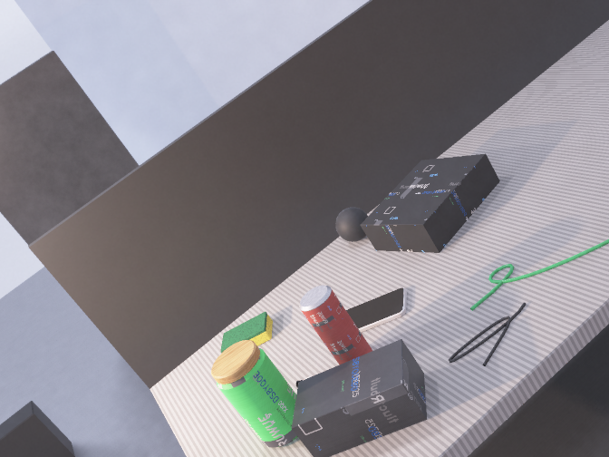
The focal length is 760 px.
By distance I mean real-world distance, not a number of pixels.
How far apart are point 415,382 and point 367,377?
62 millimetres

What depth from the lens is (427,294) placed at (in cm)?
118.1

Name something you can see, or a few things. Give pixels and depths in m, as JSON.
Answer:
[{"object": "box", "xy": [430, 204], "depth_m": 1.283}, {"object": "sponge", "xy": [249, 331], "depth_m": 1.348}, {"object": "jar", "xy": [256, 392], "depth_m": 1.021}]

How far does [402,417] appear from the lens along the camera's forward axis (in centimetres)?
94.8

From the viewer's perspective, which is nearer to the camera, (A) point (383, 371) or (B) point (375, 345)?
(A) point (383, 371)

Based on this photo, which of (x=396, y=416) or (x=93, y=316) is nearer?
(x=396, y=416)

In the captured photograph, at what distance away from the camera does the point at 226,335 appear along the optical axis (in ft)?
4.539

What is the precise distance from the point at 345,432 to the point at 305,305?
0.625 ft

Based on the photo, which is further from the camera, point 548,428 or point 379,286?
point 548,428

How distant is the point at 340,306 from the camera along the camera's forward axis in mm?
1079

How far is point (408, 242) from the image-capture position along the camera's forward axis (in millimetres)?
1303

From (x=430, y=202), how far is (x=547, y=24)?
746mm

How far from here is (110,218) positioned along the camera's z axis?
1.469 m

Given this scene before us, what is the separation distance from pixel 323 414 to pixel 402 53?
0.939 metres

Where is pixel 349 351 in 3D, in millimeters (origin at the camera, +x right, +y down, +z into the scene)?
(64, 176, 1090)

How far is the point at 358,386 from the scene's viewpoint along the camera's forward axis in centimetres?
96.6

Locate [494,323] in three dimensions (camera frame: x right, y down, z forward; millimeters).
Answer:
(258, 129, 1023)

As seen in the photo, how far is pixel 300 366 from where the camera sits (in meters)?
1.211
